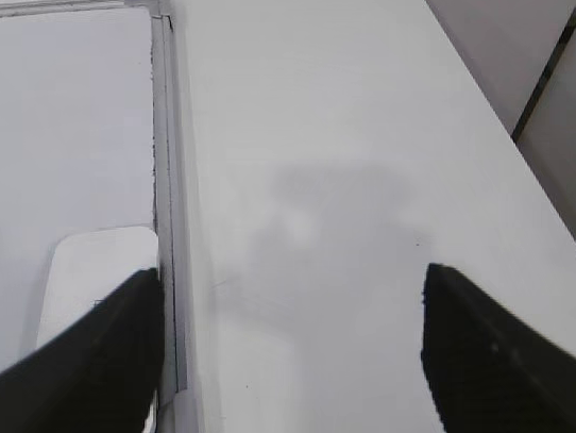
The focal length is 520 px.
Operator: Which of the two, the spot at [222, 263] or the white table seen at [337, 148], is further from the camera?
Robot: the white table seen at [337, 148]
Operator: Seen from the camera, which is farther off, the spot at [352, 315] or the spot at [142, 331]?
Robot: the spot at [352, 315]
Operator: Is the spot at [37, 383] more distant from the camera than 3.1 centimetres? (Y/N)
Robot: Y
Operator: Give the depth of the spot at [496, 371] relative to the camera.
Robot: about 8.5 centimetres
